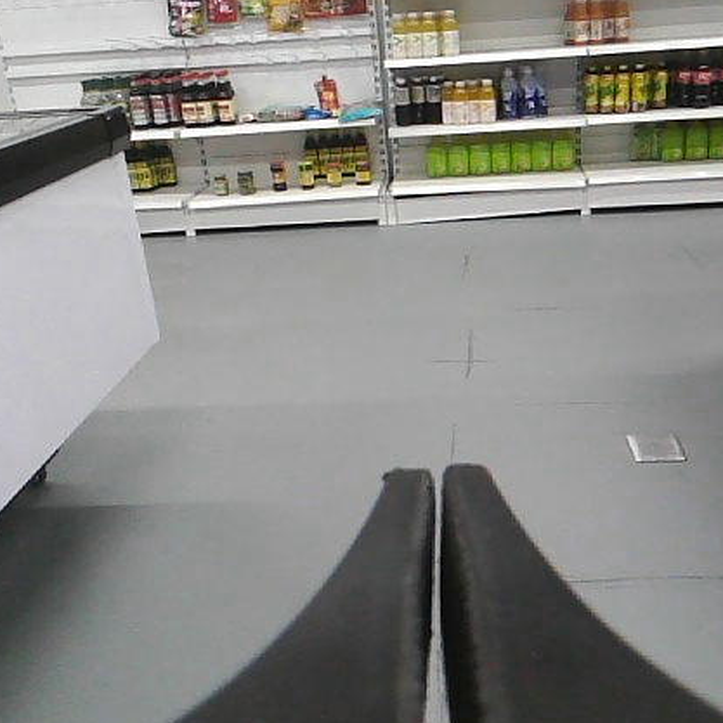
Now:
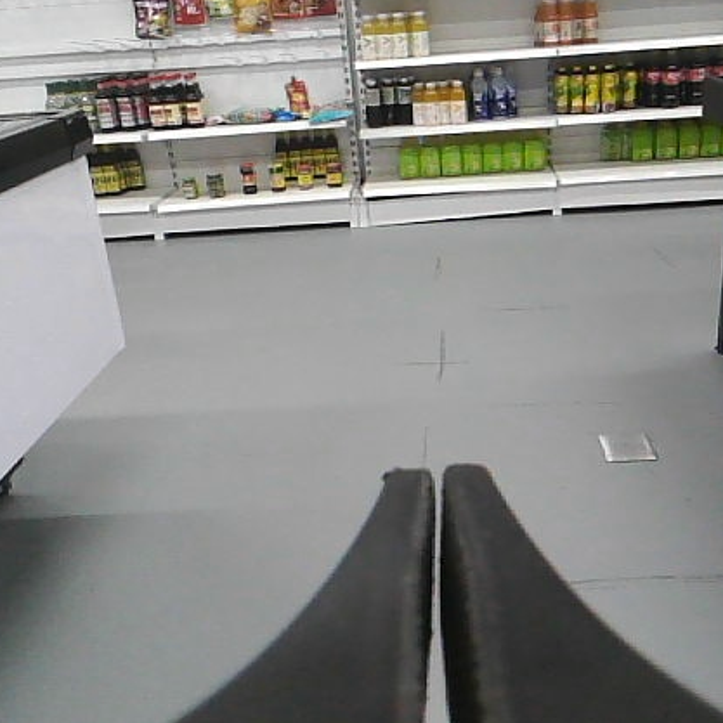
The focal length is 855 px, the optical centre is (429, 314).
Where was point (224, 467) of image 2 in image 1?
[254, 460]
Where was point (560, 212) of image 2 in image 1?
[589, 212]
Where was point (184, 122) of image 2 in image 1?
[216, 119]
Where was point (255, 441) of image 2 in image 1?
[285, 435]
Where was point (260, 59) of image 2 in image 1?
[291, 58]
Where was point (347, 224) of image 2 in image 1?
[375, 222]
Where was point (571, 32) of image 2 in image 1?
[602, 31]
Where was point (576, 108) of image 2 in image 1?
[606, 107]
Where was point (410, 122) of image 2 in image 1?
[439, 121]
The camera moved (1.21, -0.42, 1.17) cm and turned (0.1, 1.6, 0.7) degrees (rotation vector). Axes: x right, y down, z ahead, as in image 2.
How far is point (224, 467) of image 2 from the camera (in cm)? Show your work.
In image 1: (254, 460)
Lens distortion: small
With the camera's turn undone = (254, 460) rotated by (-0.1, -1.6, -0.7) degrees = (231, 465)
Disparity in x = 231 − 224 = 7 px, too small to triangulate
Depth ≈ 202.3 cm
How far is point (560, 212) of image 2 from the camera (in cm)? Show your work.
In image 1: (589, 212)
Lens distortion: small
With the camera's turn undone = (589, 212) rotated by (-0.1, -1.6, -0.7) degrees = (563, 212)
Disparity in x = 563 − 560 = 3 px, too small to triangulate
Depth ≈ 393.0 cm
